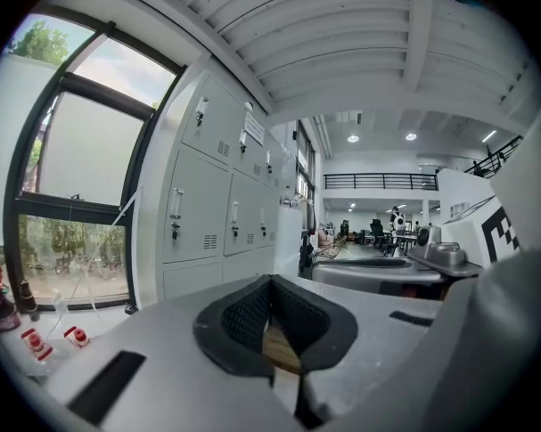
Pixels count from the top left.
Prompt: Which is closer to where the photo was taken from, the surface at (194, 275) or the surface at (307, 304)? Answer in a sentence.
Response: Weighing the surface at (194, 275) against the surface at (307, 304) for camera distance, the nearer is the surface at (307, 304).

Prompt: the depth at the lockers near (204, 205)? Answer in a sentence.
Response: In this image, the depth of the lockers near (204, 205) is roughly 532 mm.

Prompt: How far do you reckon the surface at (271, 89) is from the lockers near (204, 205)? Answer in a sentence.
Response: The surface at (271, 89) and the lockers near (204, 205) are 1954 mm apart.

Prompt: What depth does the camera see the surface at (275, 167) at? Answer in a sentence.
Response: Looking through the camera, the surface at (275, 167) is about 1080 mm away.

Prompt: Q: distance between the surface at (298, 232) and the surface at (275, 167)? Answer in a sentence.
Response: Going straight from the surface at (298, 232) to the surface at (275, 167) covers 785 mm.

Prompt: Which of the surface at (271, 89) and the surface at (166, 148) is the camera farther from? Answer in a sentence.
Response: Out of the surface at (271, 89) and the surface at (166, 148), the one further from the camera is the surface at (271, 89).

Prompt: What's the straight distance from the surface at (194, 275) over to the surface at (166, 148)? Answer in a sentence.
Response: The surface at (194, 275) and the surface at (166, 148) are 527 mm apart.

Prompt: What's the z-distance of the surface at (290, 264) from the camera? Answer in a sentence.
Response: The depth of the surface at (290, 264) is 1361 mm.

